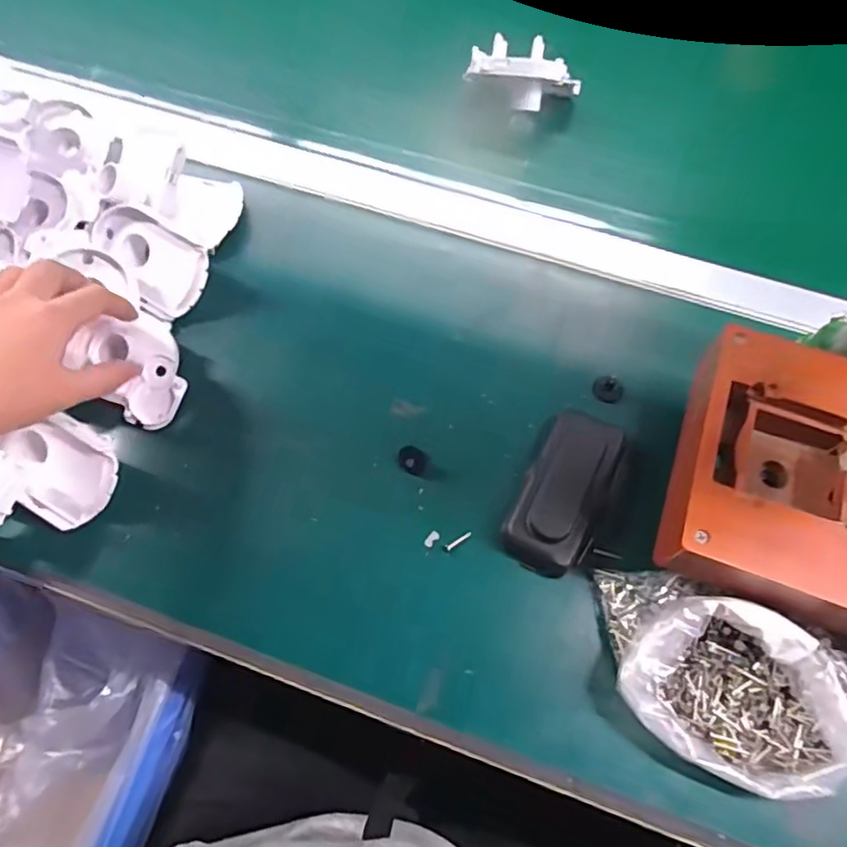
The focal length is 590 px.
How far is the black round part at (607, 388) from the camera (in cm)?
42.8
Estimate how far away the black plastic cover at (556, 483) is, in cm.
37.9
